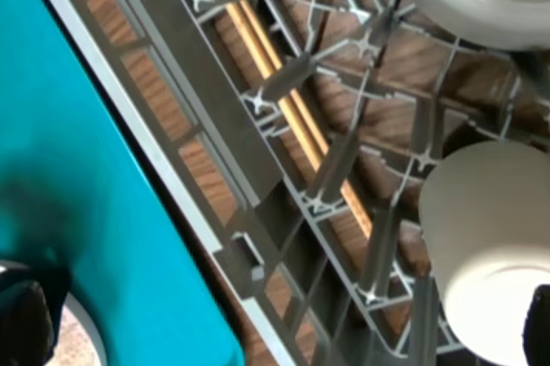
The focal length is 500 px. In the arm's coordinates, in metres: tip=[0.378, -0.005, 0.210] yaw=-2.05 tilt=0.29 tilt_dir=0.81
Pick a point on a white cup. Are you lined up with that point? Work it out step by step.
White cup: pixel (502, 229)
Spot straight below the gripper: (388, 68)
Gap right in the picture ≈ 0.055 m
Gap up in the picture ≈ -0.034 m
Picture right, in the arm's axes = (cos(yaw), sin(yaw)) = (cos(-2.05), sin(-2.05)) = (-0.461, -0.887)
Picture up, in the arm's axes = (-sin(yaw), cos(yaw)) = (0.887, -0.461)
Move = gap right × picture right + gap up × picture up = 0.055 × (-0.461, -0.887) + (-0.034) × (0.887, -0.461) = (-0.056, -0.033) m
New position = tip + move = (0.378, -0.005) + (-0.056, -0.033) = (0.322, -0.038) m
Distance to move = √((-0.056)² + (-0.033)²) = 0.065 m
Lined up (within 0.02 m)? 0.065 ≥ 0.02, so no
